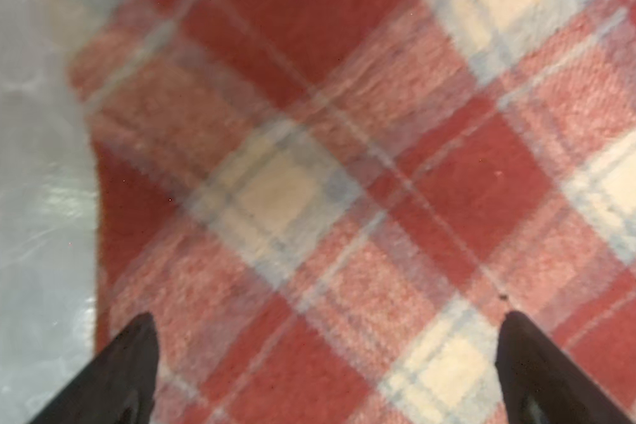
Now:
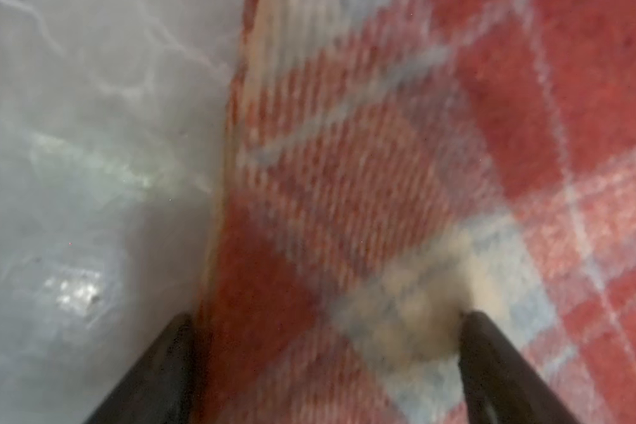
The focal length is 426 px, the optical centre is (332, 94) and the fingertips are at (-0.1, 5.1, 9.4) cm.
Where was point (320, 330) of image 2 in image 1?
[180, 220]
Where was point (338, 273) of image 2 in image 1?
[182, 177]
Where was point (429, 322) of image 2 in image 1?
[256, 201]
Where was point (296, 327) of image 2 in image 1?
[160, 219]
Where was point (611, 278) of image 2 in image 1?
[396, 155]
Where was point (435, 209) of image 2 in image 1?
[235, 123]
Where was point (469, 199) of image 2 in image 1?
[255, 113]
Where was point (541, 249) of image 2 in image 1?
[328, 140]
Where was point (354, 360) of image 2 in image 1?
[214, 237]
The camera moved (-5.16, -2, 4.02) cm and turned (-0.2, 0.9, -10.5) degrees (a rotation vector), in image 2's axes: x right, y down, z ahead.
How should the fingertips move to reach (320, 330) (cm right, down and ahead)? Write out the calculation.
In image 1: (180, 220)
Lens distortion: small
With the camera's turn undone = (180, 220) rotated by (0.2, -0.9, 10.5) degrees = (152, 189)
Disparity in x = 152 - 320 = -168 px
Pixels from centre = 152 - 332 = -180 px
Depth = (focal length * move right - pixels from centre * move ahead) / disparity = (426 * (-5.16) - (-180) * 4.02) / (-168) = (-2198.16 - (-723.6)) / (-168) = -1474.56 / (-168) = 8.8 cm
Right of the camera ~ -0.2 cm
Down from the camera ~ 4.6 cm
From the fingertips = (right, down, depth) - fingertips = (-0.2, 4.6, 8.8) - (-0.1, 5.1, 9.4) = (-0.1, -0.5, -0.6) cm
Would the fingertips close on that exact spot? yes
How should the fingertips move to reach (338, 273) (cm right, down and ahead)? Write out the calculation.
In image 1: (182, 177)
Lens distortion: small
With the camera's turn undone = (182, 177) rotated by (0.2, -0.9, 10.5) degrees = (162, 146)
Disparity in x = 162 - 338 = -176 px
Pixels from centre = 162 - 332 = -170 px
Depth = (focal length * move right - pixels from centre * move ahead) / disparity = (426 * (-5.16) - (-170) * 4.02) / (-176) = (-2198.16 - (-683.4)) / (-176) = -1514.76 / (-176) = 8.6 cm
Right of the camera ~ 0.1 cm
Down from the camera ~ 3.4 cm
From the fingertips = (right, down, depth) - fingertips = (0.1, 3.4, 8.6) - (-0.1, 5.1, 9.4) = (0.2, -1.7, -0.8) cm
Would the fingertips close on that exact spot? no
